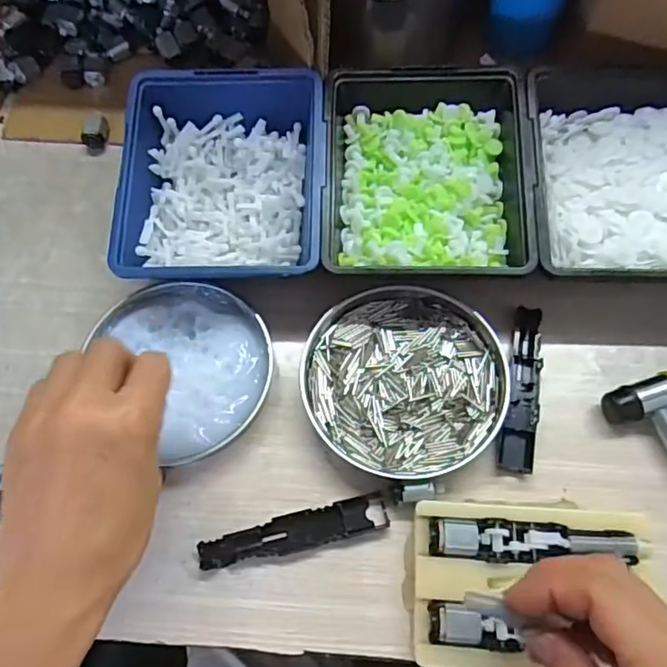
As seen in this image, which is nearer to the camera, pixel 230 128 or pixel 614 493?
pixel 614 493

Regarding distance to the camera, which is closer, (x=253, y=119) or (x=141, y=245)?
(x=141, y=245)

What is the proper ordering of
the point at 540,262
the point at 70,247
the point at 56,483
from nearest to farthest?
the point at 56,483
the point at 540,262
the point at 70,247

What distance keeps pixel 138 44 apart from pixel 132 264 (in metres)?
0.29

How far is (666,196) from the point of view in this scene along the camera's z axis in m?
0.41

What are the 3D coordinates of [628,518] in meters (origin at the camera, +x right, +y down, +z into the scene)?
(0.178, 0.112, 0.348)

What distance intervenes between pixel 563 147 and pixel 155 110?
31.5 cm

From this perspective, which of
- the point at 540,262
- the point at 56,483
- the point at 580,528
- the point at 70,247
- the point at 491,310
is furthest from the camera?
the point at 70,247

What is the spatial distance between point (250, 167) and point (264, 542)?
27.5 centimetres

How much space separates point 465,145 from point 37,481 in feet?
1.18

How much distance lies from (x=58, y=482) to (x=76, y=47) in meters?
0.46

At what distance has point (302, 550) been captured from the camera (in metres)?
0.36

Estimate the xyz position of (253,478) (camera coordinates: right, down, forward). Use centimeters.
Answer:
(-5.3, 9.6, 38.4)

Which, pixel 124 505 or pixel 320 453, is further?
pixel 320 453

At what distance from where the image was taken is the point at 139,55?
1.829 ft

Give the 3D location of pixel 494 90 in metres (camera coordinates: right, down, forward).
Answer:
(0.123, -0.186, 0.442)

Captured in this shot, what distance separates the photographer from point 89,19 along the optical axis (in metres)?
0.54

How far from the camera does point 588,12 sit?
46.3 centimetres

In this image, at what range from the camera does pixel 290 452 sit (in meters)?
0.39

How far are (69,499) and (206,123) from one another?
31.9 cm

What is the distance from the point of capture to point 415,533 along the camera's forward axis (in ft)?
1.17

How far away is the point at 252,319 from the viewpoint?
416mm

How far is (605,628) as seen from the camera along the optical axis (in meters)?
0.23
